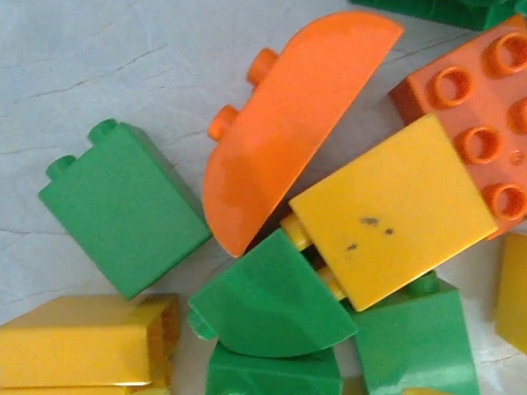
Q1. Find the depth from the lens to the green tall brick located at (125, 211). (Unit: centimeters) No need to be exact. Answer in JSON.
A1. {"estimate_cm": 11}

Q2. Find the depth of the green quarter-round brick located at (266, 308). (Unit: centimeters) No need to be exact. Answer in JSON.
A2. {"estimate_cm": 10}

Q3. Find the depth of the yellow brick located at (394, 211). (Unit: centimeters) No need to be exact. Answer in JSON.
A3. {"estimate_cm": 10}

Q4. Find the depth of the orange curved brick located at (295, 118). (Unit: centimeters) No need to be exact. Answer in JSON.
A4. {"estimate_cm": 9}

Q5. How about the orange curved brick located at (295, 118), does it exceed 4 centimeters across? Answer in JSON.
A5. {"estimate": false}

